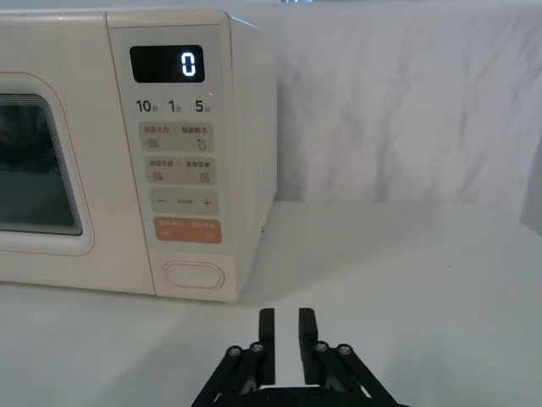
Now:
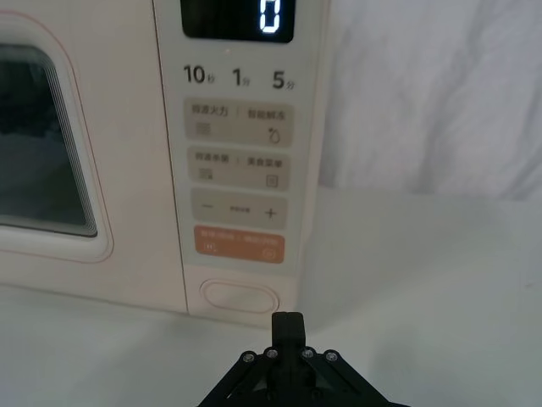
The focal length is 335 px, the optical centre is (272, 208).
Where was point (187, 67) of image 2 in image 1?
[138, 101]
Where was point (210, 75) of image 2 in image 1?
[154, 106]
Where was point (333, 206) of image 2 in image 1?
[294, 215]
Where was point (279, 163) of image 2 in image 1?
[208, 164]
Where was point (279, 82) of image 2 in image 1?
[200, 107]
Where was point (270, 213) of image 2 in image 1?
[207, 202]
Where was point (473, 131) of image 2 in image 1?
[415, 144]
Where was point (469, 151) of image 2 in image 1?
[415, 162]
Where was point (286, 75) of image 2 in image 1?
[204, 103]
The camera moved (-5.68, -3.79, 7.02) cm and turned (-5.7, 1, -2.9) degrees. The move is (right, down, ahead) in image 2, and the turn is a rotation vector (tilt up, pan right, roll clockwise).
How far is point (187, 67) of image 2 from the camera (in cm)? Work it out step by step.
Same point in image 1: (138, 101)
Lens distortion: small
Corrected for the turn = (138, 101) rotated by (5.7, -1, 2.9) degrees = (132, 55)
Parallax in x = 132 − 187 = -55 px
Pixels from centre = 132 − 272 = -140 px
Depth = (focal length × move right − pixels from centre × move ahead) / parallax = (335 × (-5.68) − (-140) × 7.02) / (-55) = (-1902.8 − (-982.8)) / (-55) = -920 / (-55) = 16.7 cm
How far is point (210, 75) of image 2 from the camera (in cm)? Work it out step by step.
Same point in image 1: (154, 106)
Lens distortion: small
Corrected for the turn = (154, 106) rotated by (5.7, -1, 2.9) degrees = (149, 61)
Parallax in x = 149 − 210 = -61 px
Pixels from centre = 149 − 272 = -123 px
Depth = (focal length × move right − pixels from centre × move ahead) / parallax = (335 × (-5.68) − (-123) × 7.02) / (-61) = (-1902.8 − (-863.46)) / (-61) = -1039.34 / (-61) = 17.0 cm
